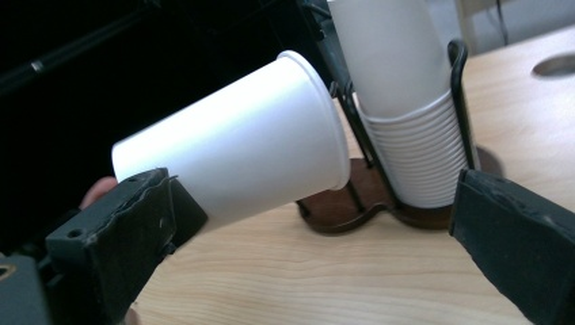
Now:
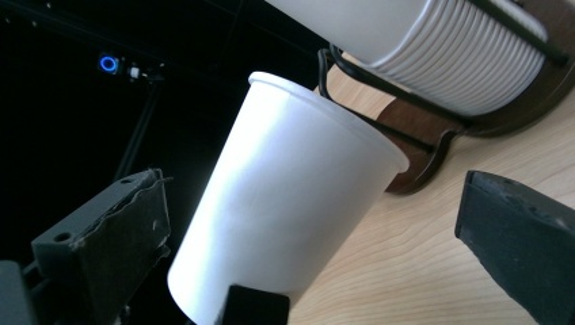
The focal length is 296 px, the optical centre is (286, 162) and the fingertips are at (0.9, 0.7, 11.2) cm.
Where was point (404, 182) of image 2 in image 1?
[326, 223]
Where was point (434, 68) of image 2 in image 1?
[407, 150]
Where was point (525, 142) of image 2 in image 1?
[427, 241]
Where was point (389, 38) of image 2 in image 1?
[395, 108]
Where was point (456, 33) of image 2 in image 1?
[436, 136]
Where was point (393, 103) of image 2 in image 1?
[357, 160]
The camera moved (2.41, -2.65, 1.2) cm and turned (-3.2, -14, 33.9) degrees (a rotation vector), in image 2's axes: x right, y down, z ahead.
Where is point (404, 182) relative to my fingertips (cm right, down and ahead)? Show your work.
Match in image 1: (326, 223)
Lens distortion: small
Corrected for the turn = (326, 223) rotated by (3.2, 14, -33.9) degrees = (424, 154)
Disparity in y = 154 - 182 = -28 px
Pixels from centre = 154 - 162 = -8 px
Depth = (focal length * move down - pixels from centre * move ahead) / disparity = (296 * (-2.65) - (-8) * 1.2) / (-28) = (-784.4 - (-9.6)) / (-28) = -774.8 / (-28) = 27.7 cm
Right of the camera = (x - centre x) * depth / focal length = (404 - 286) * 27.7 / 296 = 11.0 cm
Down from the camera = (y - centre y) * depth / focal length = (182 - 162) * 27.7 / 296 = 1.9 cm
Offset = (right, down, depth) - fingertips = (11.0, 1.9, 27.7) - (0.9, 0.7, 11.2) = (10.1, 1.2, 16.5) cm
Would the fingertips close on that exact spot? no
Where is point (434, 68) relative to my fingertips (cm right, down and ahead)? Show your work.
Match in image 1: (407, 150)
Lens distortion: small
Corrected for the turn = (407, 150) rotated by (3.2, 14, -33.9) degrees = (462, 33)
Disparity in y = 33 - 68 = -35 px
Pixels from centre = 33 - 162 = -129 px
Depth = (focal length * move down - pixels from centre * move ahead) / disparity = (296 * (-2.65) - (-129) * 1.2) / (-35) = (-784.4 - (-154.8)) / (-35) = -629.6 / (-35) = 18.0 cm
Right of the camera = (x - centre x) * depth / focal length = (434 - 286) * 18.0 / 296 = 9.0 cm
Down from the camera = (y - centre y) * depth / focal length = (68 - 162) * 18.0 / 296 = -5.7 cm
Offset = (right, down, depth) - fingertips = (9.0, -5.7, 18.0) - (0.9, 0.7, 11.2) = (8.1, -6.4, 6.8) cm
Would the fingertips close on that exact spot? no
